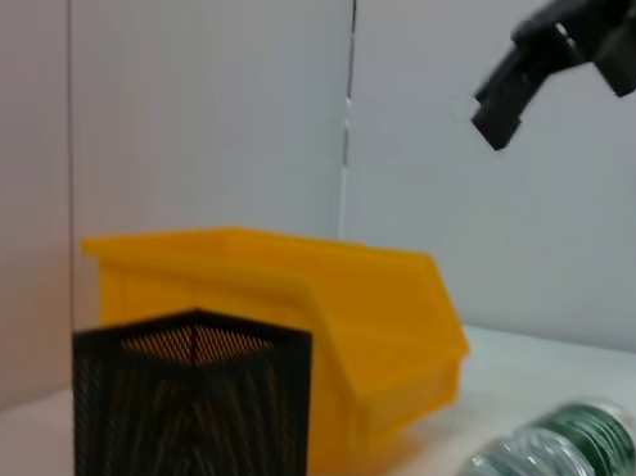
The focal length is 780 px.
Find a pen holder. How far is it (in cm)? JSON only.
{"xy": [193, 398], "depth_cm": 28.4}
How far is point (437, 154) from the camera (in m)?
0.843
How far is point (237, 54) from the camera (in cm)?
69.2
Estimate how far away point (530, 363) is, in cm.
72.2
